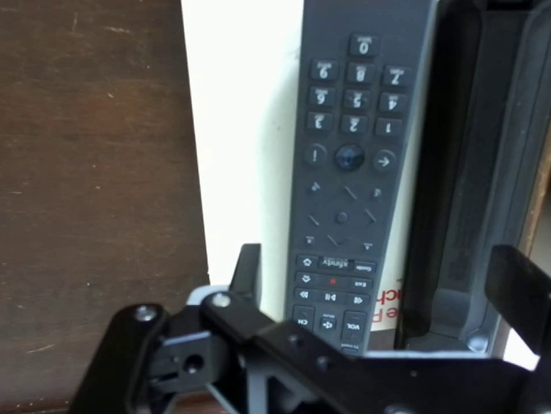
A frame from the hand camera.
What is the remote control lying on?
The remote is lying on a white sheet or booklet with some red lettering.
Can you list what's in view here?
A remote control, a white sheet or booklet, a black trough-like object, a brown wooden surface and black gripper parts.
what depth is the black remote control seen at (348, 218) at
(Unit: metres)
0.180 meters.
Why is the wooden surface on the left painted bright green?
It isn't green; it's dark brown.
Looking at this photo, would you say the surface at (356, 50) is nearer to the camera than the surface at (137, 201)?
Yes.
